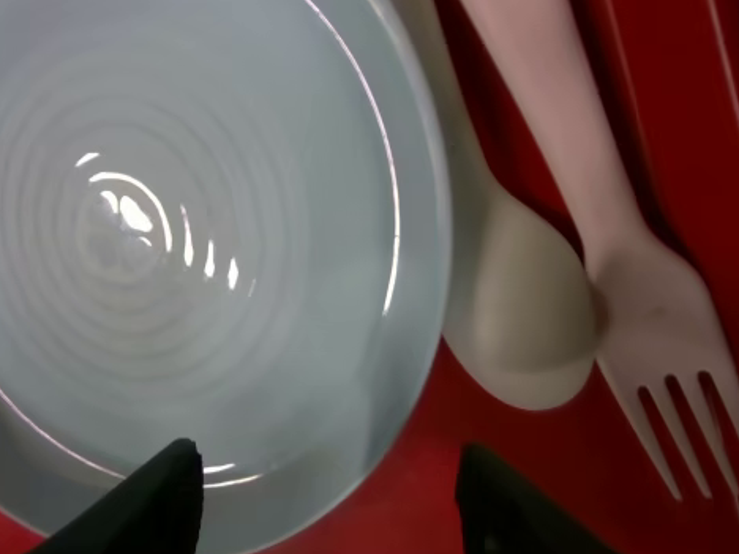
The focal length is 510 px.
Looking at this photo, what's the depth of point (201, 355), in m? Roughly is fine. Around 0.15 m
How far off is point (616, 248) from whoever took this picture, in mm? Around 115 mm
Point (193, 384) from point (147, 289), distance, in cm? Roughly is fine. Around 3 cm
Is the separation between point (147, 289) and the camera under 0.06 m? No
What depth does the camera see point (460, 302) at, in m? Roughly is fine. Around 0.13 m
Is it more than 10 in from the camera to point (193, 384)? No
